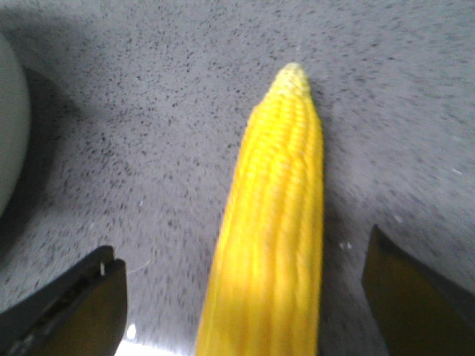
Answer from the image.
Question: What translation, sideways and vertical only, points the jaws at the corn at <261, 311> (mm)?
Answer: To line the gripper up with the corn at <261, 311>, it should move 7 mm to the right and 34 mm down.

